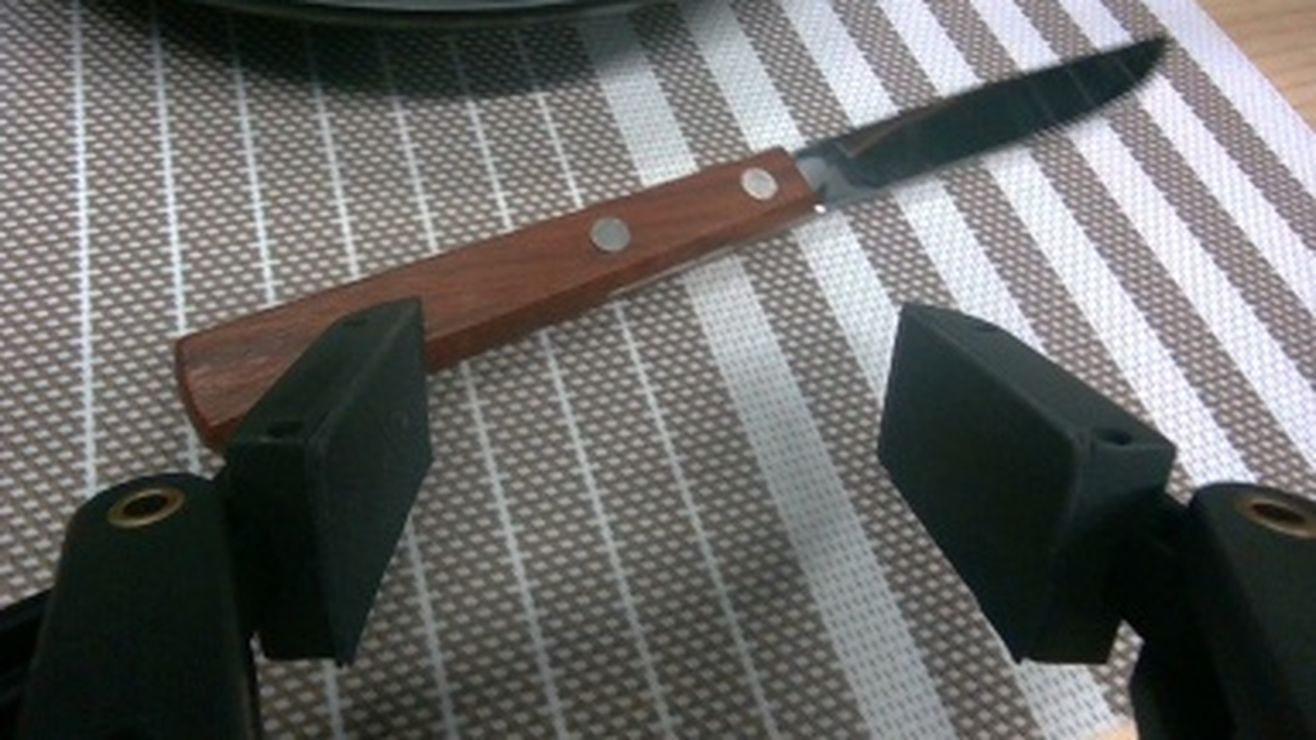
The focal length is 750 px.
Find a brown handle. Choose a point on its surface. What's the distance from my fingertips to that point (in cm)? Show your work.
Where the fingertips would meet: at (653, 378), depth ~ 11.4 cm
Brown handle: at (512, 286), depth ~ 10.8 cm
Forward = object depth - fingertip depth = 10.8 - 11.4 = -0.6 cm
Right of the fingertips ~ -2.1 cm
Down from the fingertips ~ -1.4 cm
Total distance = sqrt(forward**2 + right**2 + down**2) = sqrt((-0.6)**2 + (-2.1)**2 + (-1.4)**2) = 2.6 cm
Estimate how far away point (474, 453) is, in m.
0.105
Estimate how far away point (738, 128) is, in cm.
14.0
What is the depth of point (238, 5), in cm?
10.6
